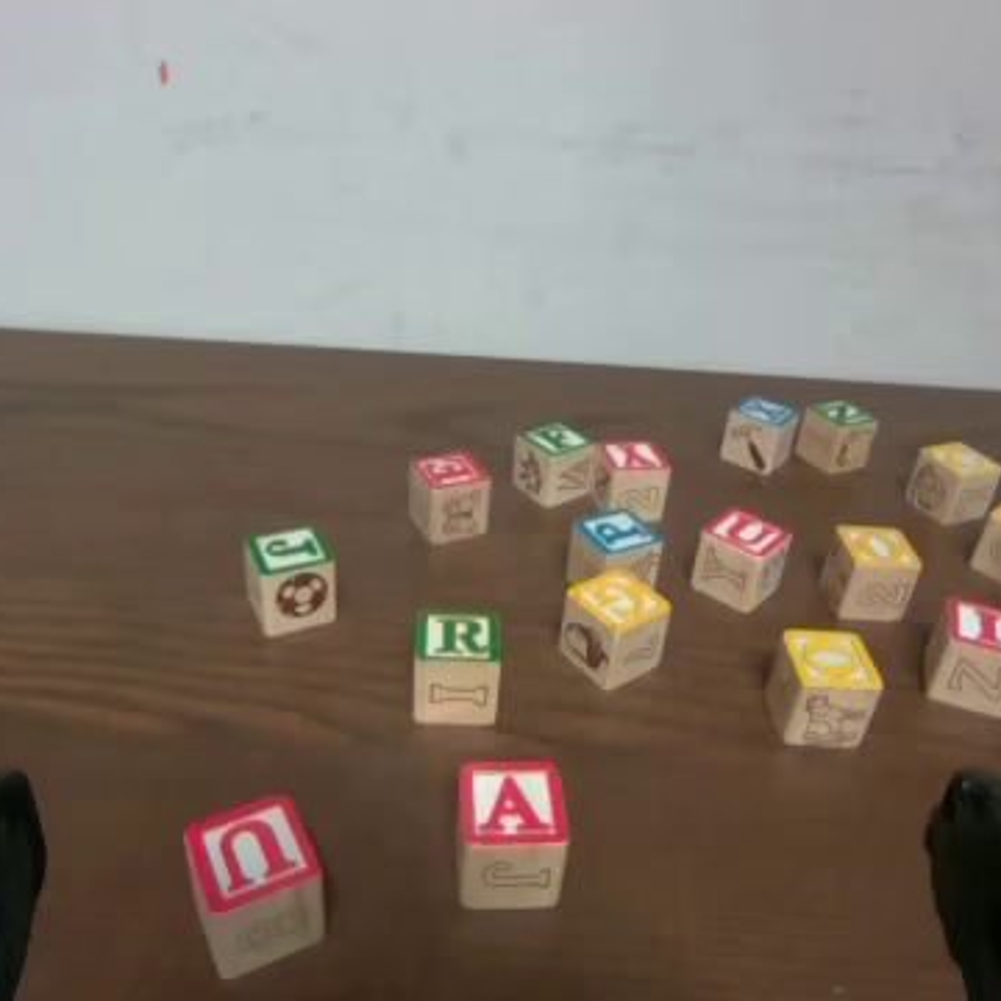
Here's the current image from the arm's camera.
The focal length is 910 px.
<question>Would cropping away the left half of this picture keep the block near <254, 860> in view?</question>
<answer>no</answer>
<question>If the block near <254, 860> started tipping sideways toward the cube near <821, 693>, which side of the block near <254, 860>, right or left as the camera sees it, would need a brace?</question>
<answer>right</answer>
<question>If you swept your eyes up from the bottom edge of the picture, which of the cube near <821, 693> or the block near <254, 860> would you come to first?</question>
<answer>the block</answer>
